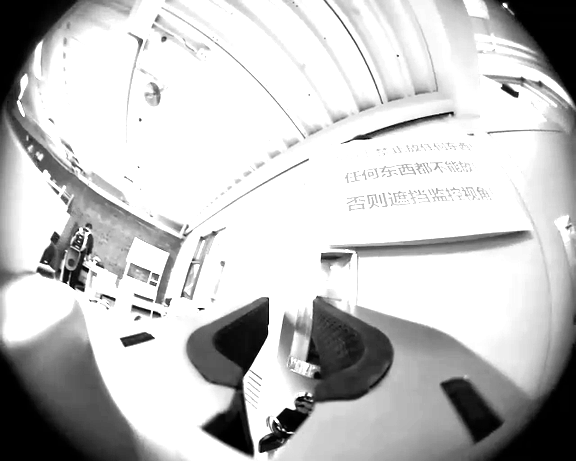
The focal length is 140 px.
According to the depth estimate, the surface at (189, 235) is 3.32 metres from the camera.
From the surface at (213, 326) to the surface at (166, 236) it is 4.79 metres.
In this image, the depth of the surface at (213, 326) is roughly 0.06 metres.
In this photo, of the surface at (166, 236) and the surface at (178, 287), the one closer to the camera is the surface at (178, 287).
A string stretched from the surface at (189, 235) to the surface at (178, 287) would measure 1.43 metres.
